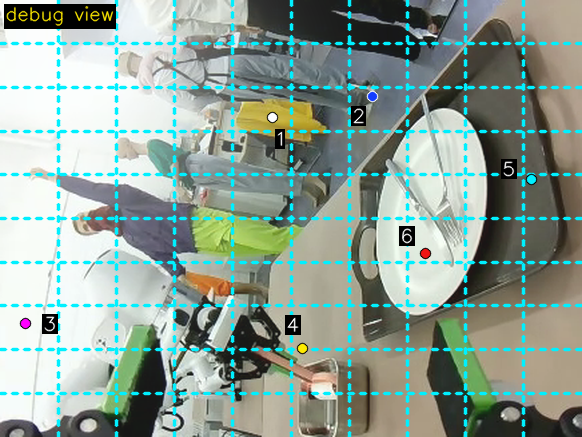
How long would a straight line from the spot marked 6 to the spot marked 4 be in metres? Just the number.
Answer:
0.52
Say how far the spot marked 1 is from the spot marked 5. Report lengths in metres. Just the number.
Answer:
3.17
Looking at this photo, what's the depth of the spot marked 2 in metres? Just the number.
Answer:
2.89
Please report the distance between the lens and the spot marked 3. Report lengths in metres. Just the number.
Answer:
4.29
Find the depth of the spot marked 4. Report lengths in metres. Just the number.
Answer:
1.03
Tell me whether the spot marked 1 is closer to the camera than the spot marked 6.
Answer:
No
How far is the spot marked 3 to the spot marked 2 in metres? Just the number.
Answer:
3.92
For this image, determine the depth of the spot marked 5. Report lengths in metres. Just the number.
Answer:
0.43
